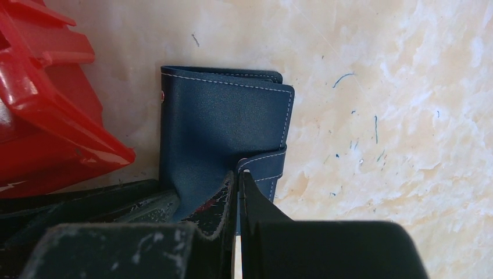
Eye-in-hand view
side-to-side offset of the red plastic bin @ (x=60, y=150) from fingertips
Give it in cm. About 8.0 cm left, I think.
